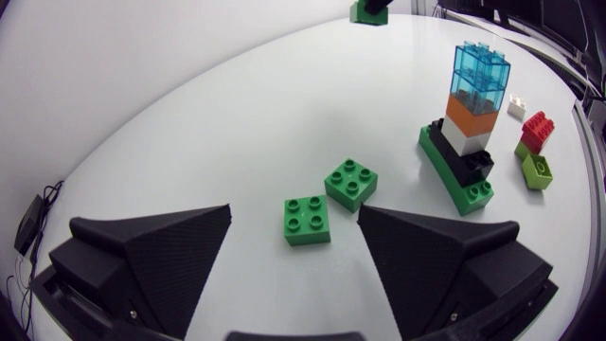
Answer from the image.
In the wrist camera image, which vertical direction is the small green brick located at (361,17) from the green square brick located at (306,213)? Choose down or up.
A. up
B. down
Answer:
A
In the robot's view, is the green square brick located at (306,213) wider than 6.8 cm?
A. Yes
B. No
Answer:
B
